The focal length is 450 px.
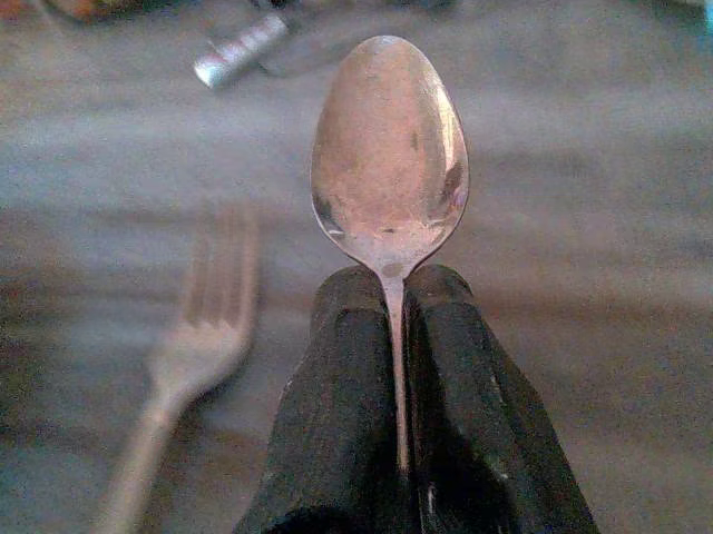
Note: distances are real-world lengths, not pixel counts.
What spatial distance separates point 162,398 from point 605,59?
202 mm

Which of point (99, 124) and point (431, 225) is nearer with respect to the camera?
point (431, 225)

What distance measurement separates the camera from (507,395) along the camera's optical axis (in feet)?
0.199

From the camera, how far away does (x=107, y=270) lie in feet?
0.471

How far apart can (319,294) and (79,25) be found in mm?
317

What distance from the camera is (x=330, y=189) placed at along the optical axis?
120mm

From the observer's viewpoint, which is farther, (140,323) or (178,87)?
(178,87)

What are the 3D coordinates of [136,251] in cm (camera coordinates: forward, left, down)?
(14.8, 7.2, -0.3)

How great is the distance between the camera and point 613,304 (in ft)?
0.373

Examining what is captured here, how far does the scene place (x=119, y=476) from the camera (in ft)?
0.329

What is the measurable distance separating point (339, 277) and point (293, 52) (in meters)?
0.176

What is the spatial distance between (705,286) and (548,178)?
51 mm

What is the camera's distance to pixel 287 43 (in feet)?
0.779

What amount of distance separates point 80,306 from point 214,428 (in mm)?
63

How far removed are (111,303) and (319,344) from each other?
0.314ft

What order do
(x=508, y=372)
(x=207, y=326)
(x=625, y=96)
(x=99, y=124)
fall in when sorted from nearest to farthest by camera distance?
(x=508, y=372), (x=207, y=326), (x=625, y=96), (x=99, y=124)

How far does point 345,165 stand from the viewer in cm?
11.9

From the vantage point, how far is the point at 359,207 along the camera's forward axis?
117 mm

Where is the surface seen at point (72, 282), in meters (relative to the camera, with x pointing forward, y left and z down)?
(0.142, 0.089, 0.006)

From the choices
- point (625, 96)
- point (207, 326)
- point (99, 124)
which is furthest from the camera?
point (99, 124)

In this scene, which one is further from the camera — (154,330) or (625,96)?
(625,96)

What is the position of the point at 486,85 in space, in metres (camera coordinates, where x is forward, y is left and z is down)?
(0.181, -0.053, -0.071)

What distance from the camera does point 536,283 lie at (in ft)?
0.396
